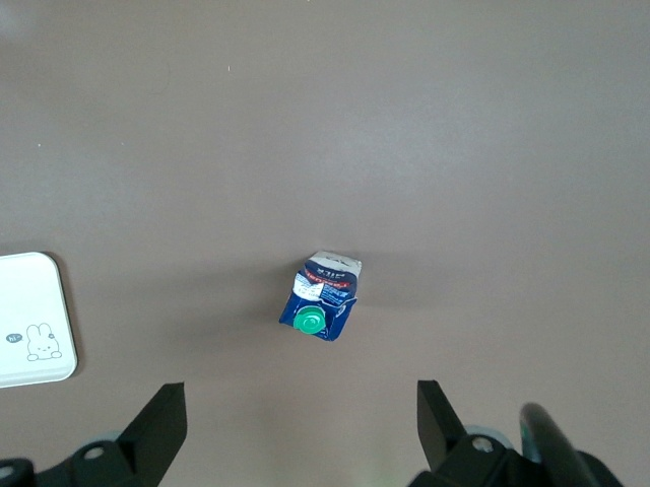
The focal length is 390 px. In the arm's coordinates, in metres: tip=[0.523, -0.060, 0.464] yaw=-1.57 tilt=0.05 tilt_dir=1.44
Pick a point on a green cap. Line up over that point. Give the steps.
Green cap: pixel (310, 317)
Spot straight below the gripper: (331, 252)
Error right in the image ≈ -0.019 m
Error up in the image ≈ -0.048 m
Image right, in the arm's axes = (cos(yaw), sin(yaw)) = (cos(-1.57), sin(-1.57)) = (0.001, -1.000)
Image up, in the arm's axes = (-sin(yaw), cos(yaw)) = (1.000, 0.001)
Move = error right · image right + error up · image up = -0.019 · (0.001, -1.000) + (-0.048) · (1.000, 0.001) = (-0.048, 0.019) m
Target = tip + move = (0.523, -0.060) + (-0.048, 0.019) = (0.475, -0.041) m
Distance to move = √((-0.048)² + 0.019²) = 0.052 m
Lined up to begin with (within 0.02 m)? 0.052 ≥ 0.02, so no
